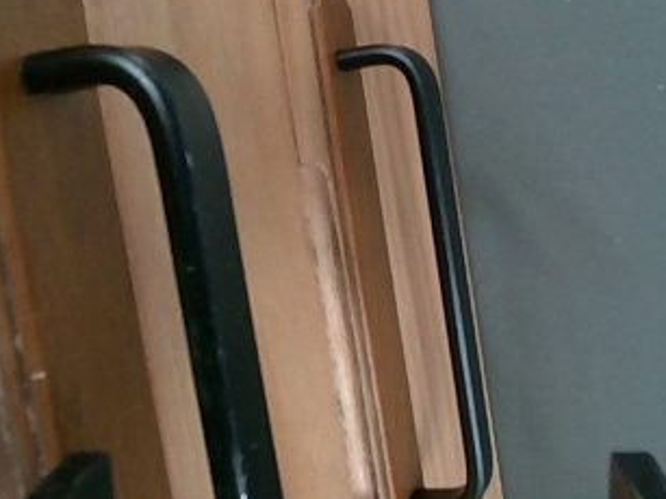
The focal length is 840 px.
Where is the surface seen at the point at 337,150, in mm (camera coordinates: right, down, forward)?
(2, -33, 279)

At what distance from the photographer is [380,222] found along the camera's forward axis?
0.306 metres

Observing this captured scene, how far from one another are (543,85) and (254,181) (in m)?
0.203

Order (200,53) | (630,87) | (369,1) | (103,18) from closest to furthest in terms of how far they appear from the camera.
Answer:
1. (103,18)
2. (200,53)
3. (369,1)
4. (630,87)

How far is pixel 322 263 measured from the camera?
0.268m

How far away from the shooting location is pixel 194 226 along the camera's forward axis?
0.469ft

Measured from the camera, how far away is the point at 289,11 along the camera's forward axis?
0.260 meters

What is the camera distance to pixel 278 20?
9.98 inches

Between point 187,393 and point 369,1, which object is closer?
point 187,393

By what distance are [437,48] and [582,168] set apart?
0.092 m

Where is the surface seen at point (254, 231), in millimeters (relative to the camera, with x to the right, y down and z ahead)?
(-21, -5, 233)

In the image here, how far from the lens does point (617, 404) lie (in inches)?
16.00

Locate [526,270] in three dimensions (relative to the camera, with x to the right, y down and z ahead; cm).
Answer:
(9.6, 1.0, 41.1)

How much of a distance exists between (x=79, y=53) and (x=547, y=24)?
0.284 m

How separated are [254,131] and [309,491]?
105 mm

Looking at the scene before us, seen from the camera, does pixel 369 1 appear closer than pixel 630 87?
Yes

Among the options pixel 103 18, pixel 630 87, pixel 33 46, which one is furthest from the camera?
pixel 630 87

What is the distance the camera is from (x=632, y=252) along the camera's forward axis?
38.7cm

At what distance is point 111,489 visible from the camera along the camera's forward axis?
0.487 ft

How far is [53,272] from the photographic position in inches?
6.07

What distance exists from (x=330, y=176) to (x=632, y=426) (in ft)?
0.738

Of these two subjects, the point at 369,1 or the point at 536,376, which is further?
the point at 536,376

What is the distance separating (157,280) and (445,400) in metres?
0.195
